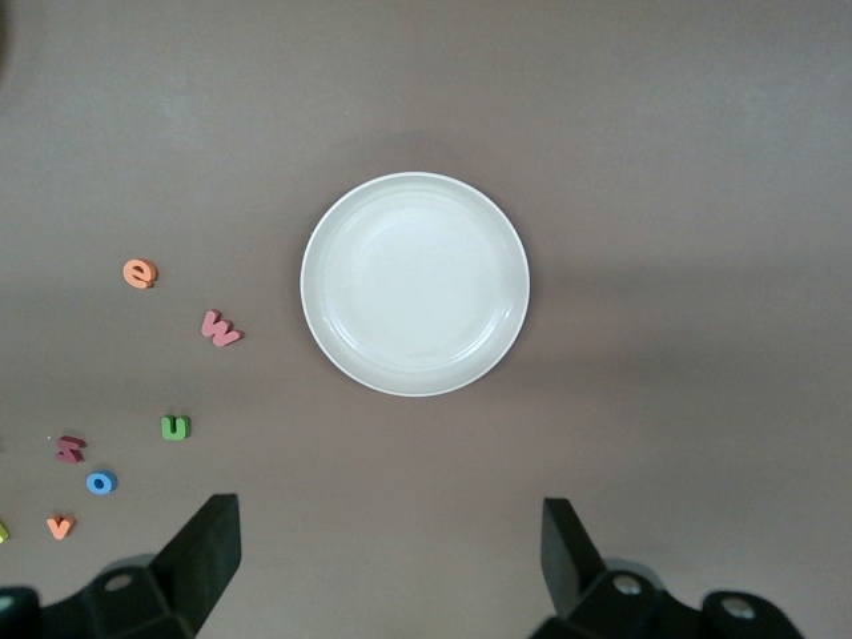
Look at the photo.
i wonder if the beige plate is wider than 10 centimeters
[A] No [B] Yes
[B] Yes

At what distance from the camera does the beige plate appear?
[A] 21.4 centimeters [B] 46.6 centimeters
[B] 46.6 centimeters

